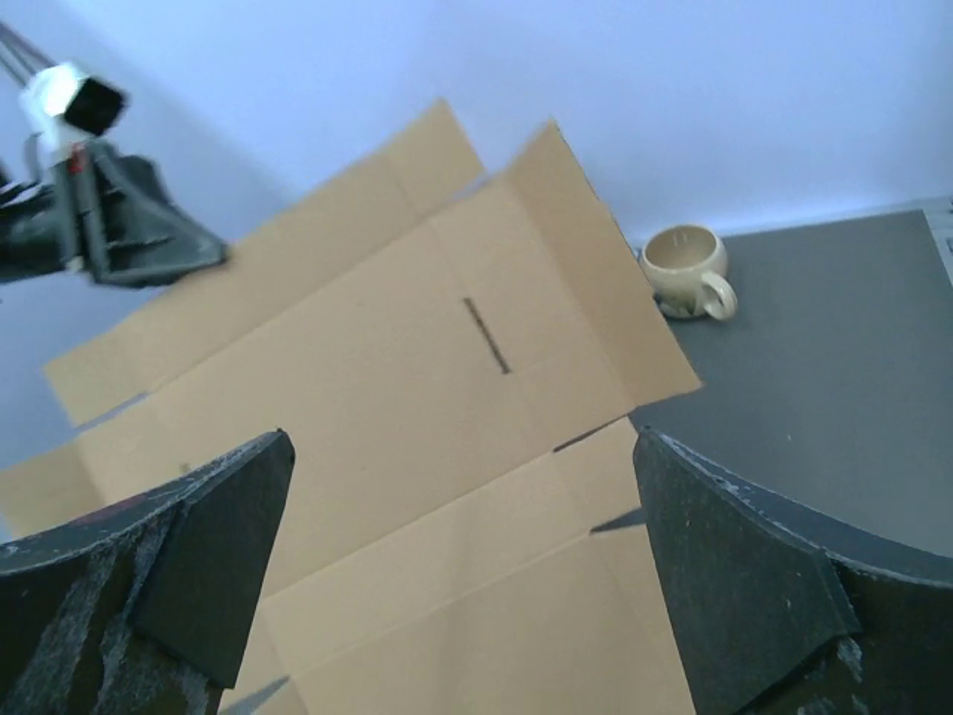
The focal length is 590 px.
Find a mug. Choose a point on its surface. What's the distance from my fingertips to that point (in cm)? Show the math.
Where the fingertips would meet: pixel (461, 441), depth ~ 14.9 cm
Mug: pixel (682, 259), depth ~ 69.6 cm
Ahead = object depth - fingertip depth = 69.6 - 14.9 = 54.7 cm
Right of the fingertips ~ 25.0 cm
Down from the fingertips ~ -14.3 cm
Total distance = sqrt(ahead**2 + right**2 + down**2) = sqrt(54.7**2 + 25.0**2 + (-14.3)**2) = 61.8 cm
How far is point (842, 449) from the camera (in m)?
0.544
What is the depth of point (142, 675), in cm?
8.2
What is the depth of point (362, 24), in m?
0.704
